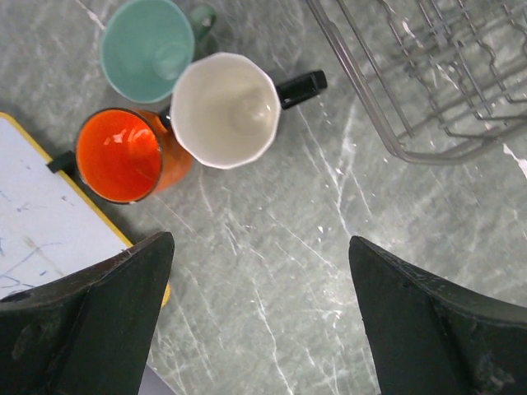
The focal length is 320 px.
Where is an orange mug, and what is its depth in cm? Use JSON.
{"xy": [130, 156], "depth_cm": 36.2}
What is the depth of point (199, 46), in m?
0.34
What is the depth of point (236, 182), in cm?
36.6
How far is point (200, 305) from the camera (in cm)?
41.2
